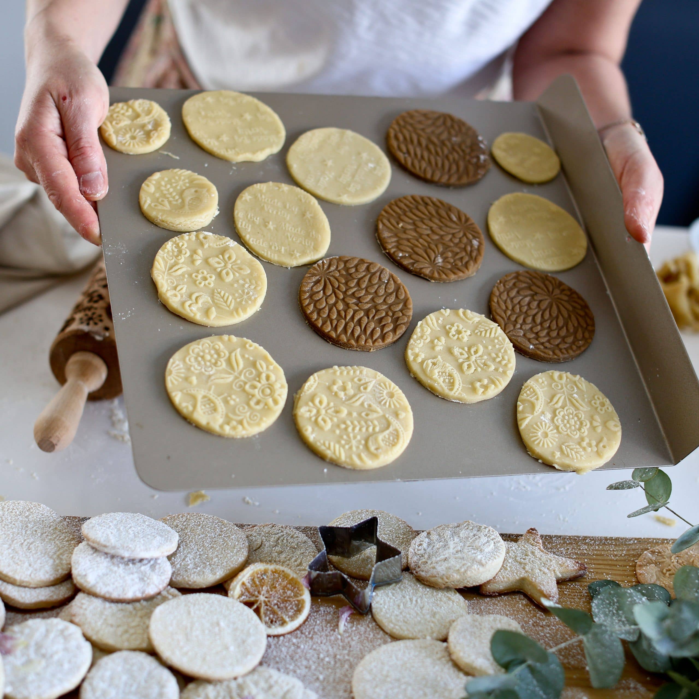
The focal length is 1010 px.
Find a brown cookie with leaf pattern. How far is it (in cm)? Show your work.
Position in the image: (354, 303)
Endpoints: (301, 282), (409, 323)
Span in the image = sqrt((409 - 301)^2 + (323 - 282)^2) = 116 px
Physical span ≈ 8.3 cm
Depth = focal length * physical span / span in the image = 1010 * 8.3 / 116 = 72.3 cm
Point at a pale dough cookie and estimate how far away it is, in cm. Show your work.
Position in the image: (226, 385)
Endpoints: (166, 368), (285, 400)
Span in the image = sqrt((285 - 166)^2 + (400 - 368)^2) = 123 px
Physical span ≈ 8.2 cm
Depth = focal length * physical span / span in the image = 1010 * 8.2 / 123 = 67.3 cm
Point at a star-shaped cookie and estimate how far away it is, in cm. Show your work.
Position in the image: (531, 570)
Endpoints: (481, 586), (584, 565)
Span in the image = sqrt((584 - 481)^2 + (586 - 565)^2) = 105 px
Physical span ≈ 7.2 cm
Depth = focal length * physical span / span in the image = 1010 * 7.2 / 105 = 69.3 cm
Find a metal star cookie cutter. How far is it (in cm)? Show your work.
Position in the image: (347, 549)
Endpoints: (310, 585), (390, 544)
Span in the image = sqrt((390 - 310)^2 + (585 - 544)^2) = 90 px
Physical span ≈ 5.9 cm
Depth = focal length * physical span / span in the image = 1010 * 5.9 / 90 = 66.2 cm
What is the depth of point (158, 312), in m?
0.702
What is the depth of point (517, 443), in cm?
70.8
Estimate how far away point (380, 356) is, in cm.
72.7
